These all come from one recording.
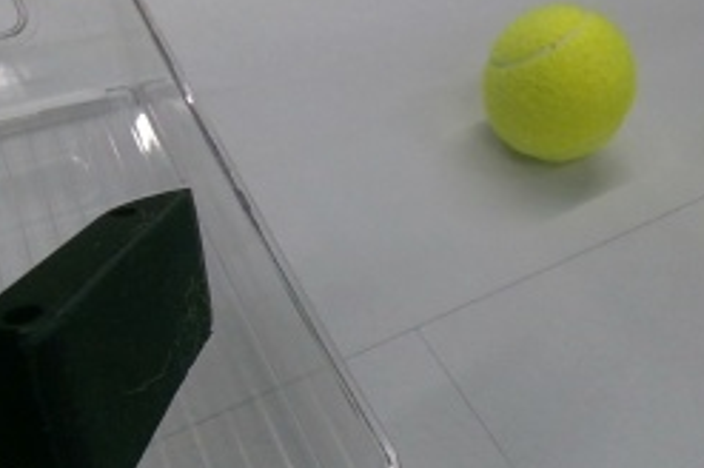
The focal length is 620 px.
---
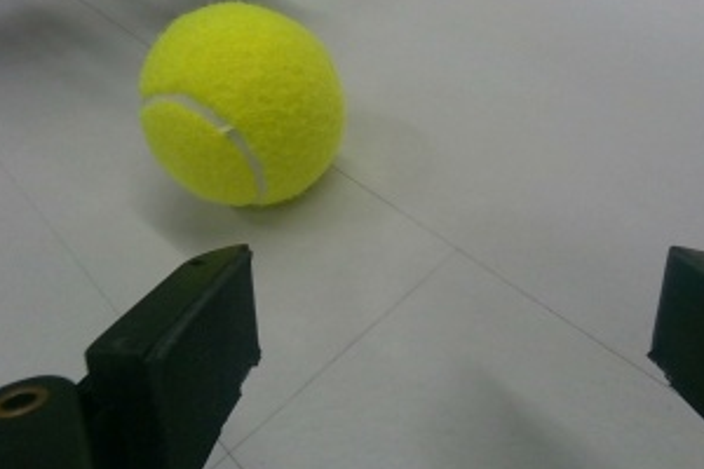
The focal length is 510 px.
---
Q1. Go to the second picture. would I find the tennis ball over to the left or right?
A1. Left

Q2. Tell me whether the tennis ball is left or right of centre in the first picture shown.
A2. Right

